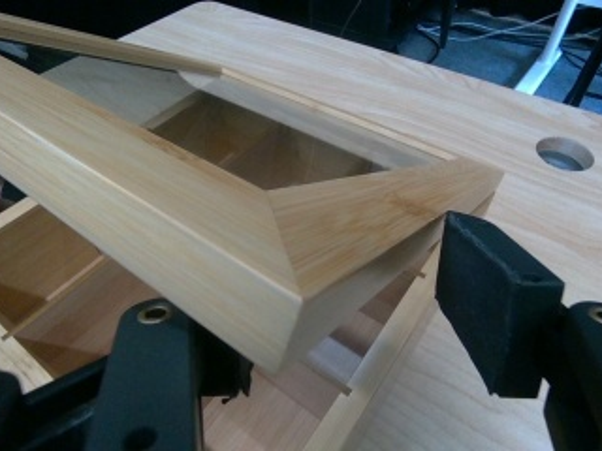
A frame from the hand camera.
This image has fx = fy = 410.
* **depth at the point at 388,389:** 236mm
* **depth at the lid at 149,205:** 68mm
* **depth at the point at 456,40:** 1775mm
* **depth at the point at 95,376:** 67mm
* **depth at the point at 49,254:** 267mm
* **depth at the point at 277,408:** 228mm
